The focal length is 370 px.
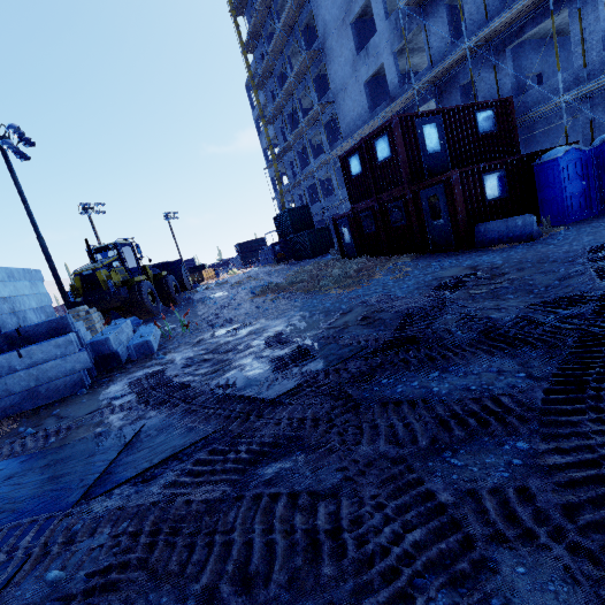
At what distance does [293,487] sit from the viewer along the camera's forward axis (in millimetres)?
2844

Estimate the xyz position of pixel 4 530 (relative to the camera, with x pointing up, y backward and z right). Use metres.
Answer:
(-1.92, -3.16, -2.48)

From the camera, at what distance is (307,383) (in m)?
4.72

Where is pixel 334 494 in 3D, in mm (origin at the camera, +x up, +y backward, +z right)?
(-1340, -2504, 225)

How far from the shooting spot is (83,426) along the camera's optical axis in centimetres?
539

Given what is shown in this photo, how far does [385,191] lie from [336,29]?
827 inches

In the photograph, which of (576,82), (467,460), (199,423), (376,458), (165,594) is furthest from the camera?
(576,82)

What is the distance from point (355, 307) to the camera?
27.0 feet

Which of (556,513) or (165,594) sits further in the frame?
(165,594)

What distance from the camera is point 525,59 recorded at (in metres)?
18.0

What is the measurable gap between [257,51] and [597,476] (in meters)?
52.9

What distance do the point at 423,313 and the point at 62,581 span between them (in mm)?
5527

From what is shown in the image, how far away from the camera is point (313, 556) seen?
6.79 ft

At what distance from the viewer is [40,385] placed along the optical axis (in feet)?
24.2

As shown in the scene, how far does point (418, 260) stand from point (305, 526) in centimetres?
1193

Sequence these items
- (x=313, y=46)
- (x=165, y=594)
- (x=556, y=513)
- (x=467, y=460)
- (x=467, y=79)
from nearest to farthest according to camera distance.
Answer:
(x=556, y=513)
(x=165, y=594)
(x=467, y=460)
(x=467, y=79)
(x=313, y=46)

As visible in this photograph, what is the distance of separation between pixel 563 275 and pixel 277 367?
538 centimetres

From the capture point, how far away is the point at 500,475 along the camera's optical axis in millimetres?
2329

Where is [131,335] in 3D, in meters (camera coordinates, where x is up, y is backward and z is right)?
(-1.11, -12.42, -5.57)

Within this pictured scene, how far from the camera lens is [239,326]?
32.4 ft

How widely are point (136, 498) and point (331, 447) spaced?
179 cm

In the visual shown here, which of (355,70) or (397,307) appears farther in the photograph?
(355,70)

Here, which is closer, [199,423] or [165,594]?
[165,594]
